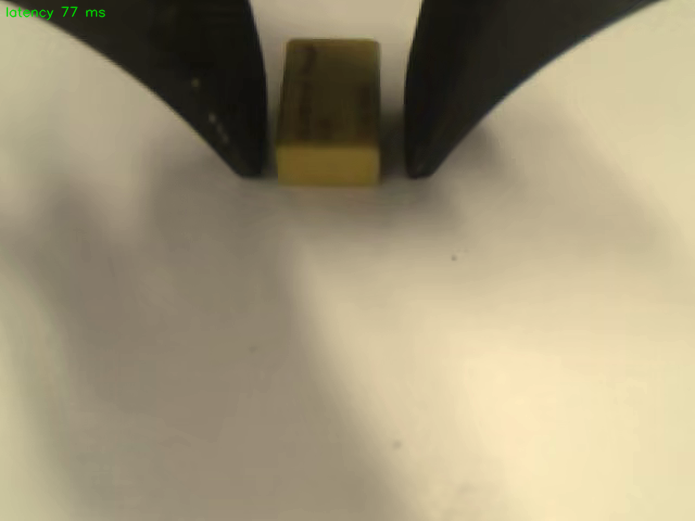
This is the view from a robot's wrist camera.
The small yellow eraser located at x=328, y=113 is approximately 2 cm in width.
